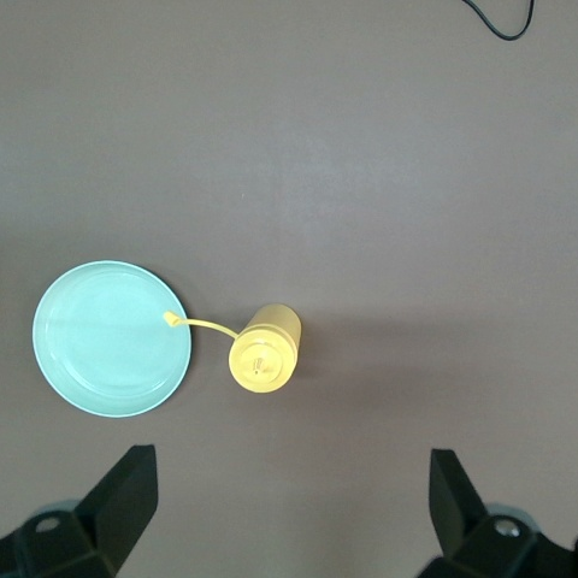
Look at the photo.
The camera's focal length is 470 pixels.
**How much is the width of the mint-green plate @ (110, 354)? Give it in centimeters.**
Side to side, the width of the mint-green plate @ (110, 354) is about 19.7 centimeters.

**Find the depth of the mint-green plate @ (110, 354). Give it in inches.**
Along the camera's viewing axis, the mint-green plate @ (110, 354) is 23.5 inches out.

